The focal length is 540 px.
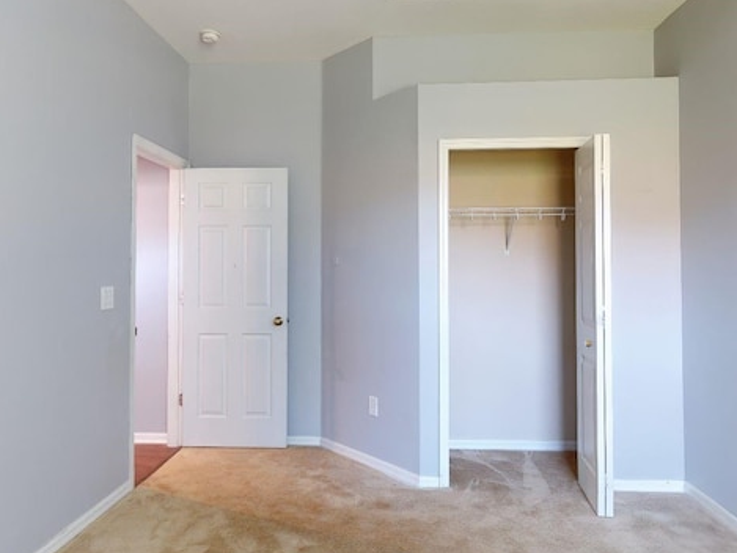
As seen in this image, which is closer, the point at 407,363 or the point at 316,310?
the point at 407,363

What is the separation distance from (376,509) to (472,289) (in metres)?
1.70

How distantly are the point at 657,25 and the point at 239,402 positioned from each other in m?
3.82

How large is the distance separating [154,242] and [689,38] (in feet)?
12.5

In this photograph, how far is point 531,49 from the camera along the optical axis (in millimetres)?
3552

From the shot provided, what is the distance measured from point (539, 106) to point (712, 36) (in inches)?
36.6

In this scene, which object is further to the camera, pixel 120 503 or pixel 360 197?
pixel 360 197

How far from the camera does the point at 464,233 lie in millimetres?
3973

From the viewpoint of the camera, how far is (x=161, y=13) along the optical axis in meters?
3.23

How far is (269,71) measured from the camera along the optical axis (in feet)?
13.2

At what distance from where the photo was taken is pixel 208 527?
9.10 feet

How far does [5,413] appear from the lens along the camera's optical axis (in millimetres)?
2192

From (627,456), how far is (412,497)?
130cm

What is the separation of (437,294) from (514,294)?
3.16 feet

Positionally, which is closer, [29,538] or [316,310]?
[29,538]

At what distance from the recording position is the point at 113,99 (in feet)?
9.84

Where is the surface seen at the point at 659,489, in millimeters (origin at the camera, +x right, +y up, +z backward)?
(1695, -1238, -3229)

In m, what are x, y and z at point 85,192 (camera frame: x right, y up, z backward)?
(-1.46, 0.43, -2.73)

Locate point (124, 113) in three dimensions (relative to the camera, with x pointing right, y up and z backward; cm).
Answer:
(-144, 96, -313)

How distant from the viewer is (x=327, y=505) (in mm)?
3028

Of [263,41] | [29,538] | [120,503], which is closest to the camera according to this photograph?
[29,538]

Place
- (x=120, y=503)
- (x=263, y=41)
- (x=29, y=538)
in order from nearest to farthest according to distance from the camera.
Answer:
(x=29, y=538)
(x=120, y=503)
(x=263, y=41)

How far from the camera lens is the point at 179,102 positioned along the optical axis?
3.91m
